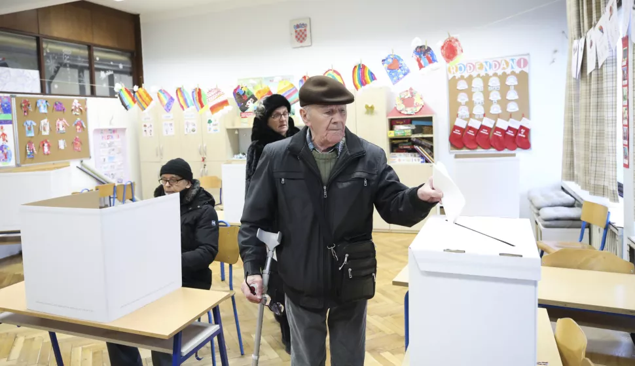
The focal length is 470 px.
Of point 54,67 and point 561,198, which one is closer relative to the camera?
point 561,198

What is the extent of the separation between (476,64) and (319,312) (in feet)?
17.9

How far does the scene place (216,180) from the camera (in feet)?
22.2

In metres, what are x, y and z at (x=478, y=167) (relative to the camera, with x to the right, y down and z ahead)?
(1.12, -0.11, 3.27)

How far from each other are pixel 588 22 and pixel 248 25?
519 cm

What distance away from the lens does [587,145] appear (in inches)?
150

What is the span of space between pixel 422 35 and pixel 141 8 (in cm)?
479

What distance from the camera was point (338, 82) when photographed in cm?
174

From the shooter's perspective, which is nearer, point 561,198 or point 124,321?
point 124,321

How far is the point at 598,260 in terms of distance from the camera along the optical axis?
253 cm

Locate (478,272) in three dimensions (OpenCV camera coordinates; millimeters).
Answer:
(380, 210, 1102)

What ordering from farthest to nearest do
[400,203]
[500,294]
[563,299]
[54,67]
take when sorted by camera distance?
[54,67]
[563,299]
[400,203]
[500,294]

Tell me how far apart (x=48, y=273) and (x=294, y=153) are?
1221 mm

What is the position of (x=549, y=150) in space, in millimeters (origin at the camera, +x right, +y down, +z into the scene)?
(3067, -424, 6176)

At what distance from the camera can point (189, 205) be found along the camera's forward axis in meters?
2.82

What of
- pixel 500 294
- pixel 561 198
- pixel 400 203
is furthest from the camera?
pixel 561 198

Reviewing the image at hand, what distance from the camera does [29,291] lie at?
2.10 meters

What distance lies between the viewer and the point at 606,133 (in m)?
3.42

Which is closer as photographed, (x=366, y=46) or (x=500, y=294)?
(x=500, y=294)

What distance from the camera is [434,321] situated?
117 centimetres

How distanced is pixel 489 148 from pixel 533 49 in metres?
1.39

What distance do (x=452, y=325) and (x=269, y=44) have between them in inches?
272

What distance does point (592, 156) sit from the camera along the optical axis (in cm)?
357
